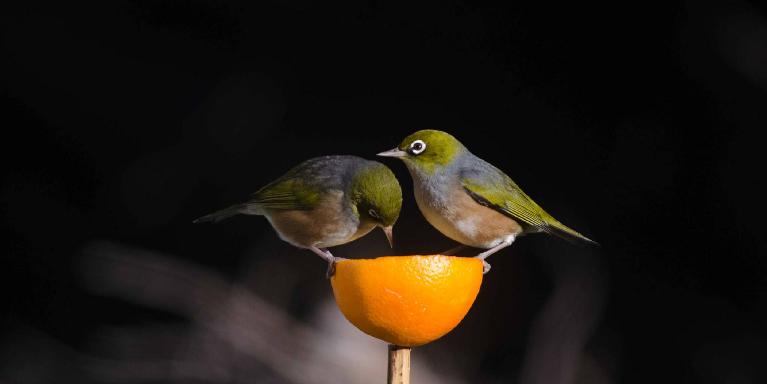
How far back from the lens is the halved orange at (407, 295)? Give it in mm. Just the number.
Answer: 376
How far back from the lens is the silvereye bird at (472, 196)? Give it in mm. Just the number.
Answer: 421
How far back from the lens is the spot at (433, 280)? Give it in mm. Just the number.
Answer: 377
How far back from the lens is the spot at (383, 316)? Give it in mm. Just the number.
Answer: 381
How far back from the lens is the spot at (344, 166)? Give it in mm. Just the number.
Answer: 429
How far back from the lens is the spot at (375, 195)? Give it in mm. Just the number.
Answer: 406
